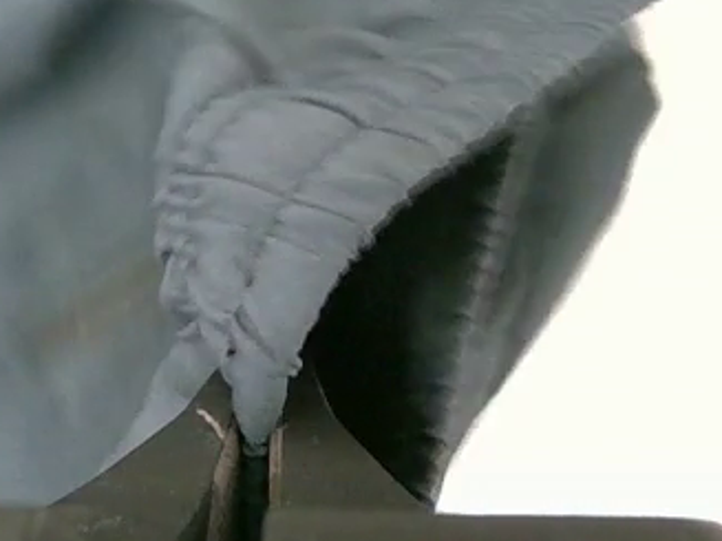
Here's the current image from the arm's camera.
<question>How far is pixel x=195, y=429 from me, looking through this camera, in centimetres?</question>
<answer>10.0 centimetres.</answer>
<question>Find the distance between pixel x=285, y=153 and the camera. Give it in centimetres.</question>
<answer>14.3 centimetres.</answer>
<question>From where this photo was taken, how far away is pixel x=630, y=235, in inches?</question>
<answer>10.3 inches.</answer>
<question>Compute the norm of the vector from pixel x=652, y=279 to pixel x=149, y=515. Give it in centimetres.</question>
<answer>21.5 centimetres.</answer>
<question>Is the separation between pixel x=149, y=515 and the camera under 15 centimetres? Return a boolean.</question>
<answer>True</answer>
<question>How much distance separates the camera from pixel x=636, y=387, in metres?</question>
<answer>0.265 metres.</answer>
